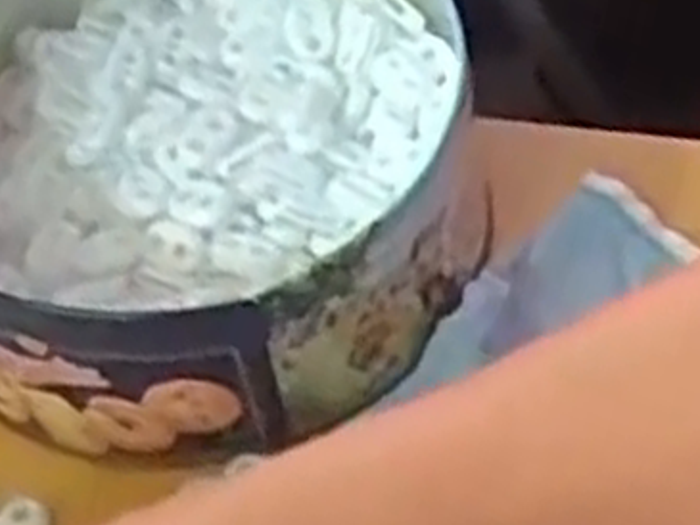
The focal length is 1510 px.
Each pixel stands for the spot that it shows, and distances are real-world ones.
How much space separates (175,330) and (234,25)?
146mm

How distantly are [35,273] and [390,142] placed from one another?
4.68 inches

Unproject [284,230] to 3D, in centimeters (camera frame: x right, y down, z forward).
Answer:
(-2.0, -1.0, 47.0)

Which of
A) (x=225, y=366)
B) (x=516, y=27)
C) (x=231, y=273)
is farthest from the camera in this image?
(x=516, y=27)

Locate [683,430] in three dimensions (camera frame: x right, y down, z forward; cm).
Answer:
(6.4, 3.2, 29.0)

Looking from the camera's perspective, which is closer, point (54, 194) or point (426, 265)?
point (426, 265)

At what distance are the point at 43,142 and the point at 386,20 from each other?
121mm

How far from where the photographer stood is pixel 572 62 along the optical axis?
1.066 meters

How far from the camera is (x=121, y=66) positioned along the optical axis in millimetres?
512

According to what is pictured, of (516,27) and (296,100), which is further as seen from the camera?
(516,27)

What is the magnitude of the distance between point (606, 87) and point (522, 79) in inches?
2.48

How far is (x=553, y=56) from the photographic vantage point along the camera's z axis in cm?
107.0

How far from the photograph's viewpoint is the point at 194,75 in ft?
1.664

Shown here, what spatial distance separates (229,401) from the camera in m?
0.430

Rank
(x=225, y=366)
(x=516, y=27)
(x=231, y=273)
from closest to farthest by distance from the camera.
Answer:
(x=225, y=366) → (x=231, y=273) → (x=516, y=27)

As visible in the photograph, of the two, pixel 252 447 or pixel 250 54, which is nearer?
pixel 252 447

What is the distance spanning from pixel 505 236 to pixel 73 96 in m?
0.160

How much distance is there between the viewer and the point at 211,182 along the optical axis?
1.558ft

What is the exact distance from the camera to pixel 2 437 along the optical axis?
47.2 centimetres

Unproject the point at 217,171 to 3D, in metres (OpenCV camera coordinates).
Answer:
(-0.041, -0.029, 0.477)

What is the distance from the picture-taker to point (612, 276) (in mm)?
484

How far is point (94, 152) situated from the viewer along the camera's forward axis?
1.624 ft

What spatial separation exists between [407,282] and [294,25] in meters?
0.117
